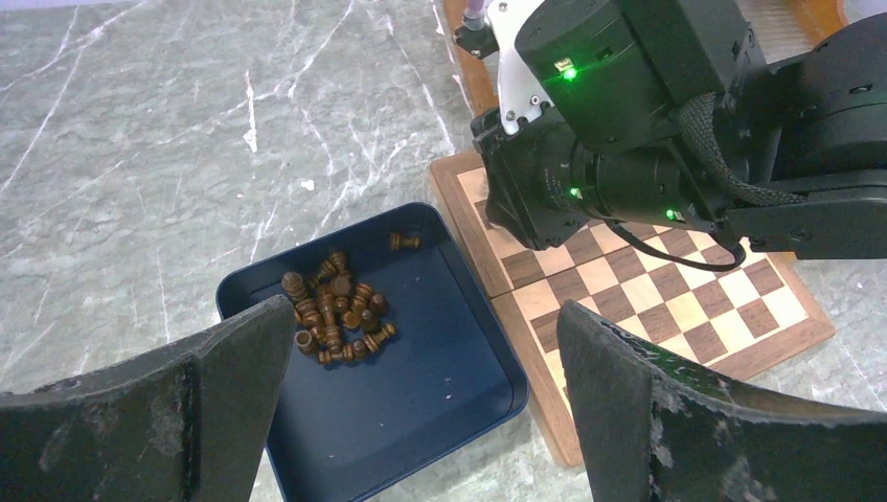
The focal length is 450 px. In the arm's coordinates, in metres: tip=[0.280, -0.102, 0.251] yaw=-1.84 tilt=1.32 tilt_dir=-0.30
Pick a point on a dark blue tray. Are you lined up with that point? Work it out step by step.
Dark blue tray: pixel (373, 417)
Where the gripper would land if lowered straight down: (400, 398)
Offset right in the picture ~ -0.020 m
Offset up in the picture ~ -0.016 m
Picture right, in the arm's axes = (cos(yaw), sin(yaw)) = (cos(-1.84), sin(-1.84)) = (-0.266, -0.964)
Picture up, in the arm's axes = (-sin(yaw), cos(yaw)) = (0.964, -0.266)
Move = offset right * picture right + offset up * picture up = -0.020 * (-0.266, -0.964) + (-0.016) * (0.964, -0.266) = (-0.010, 0.024) m
New position = tip + move = (0.280, -0.102) + (-0.010, 0.024) = (0.270, -0.078) m
Distance to move = sqrt((-0.010)**2 + 0.024**2) = 0.026 m
Lined up (within 0.02 m)? 0.026 >= 0.02, so no
